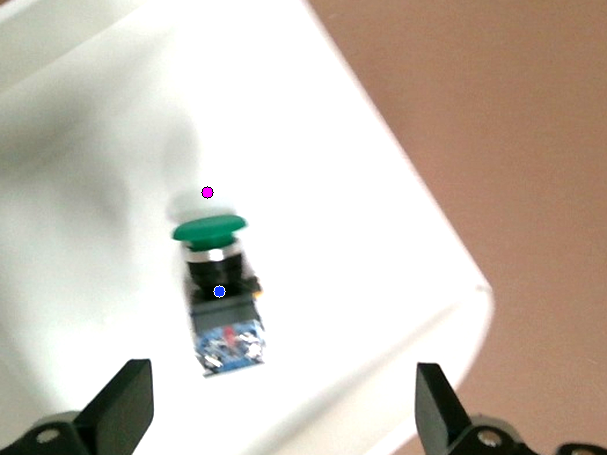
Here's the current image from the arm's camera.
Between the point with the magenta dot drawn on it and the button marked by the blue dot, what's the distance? approximately 0.055 metres
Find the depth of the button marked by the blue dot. approximately 0.247 metres
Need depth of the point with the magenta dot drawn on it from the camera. approximately 0.254 metres
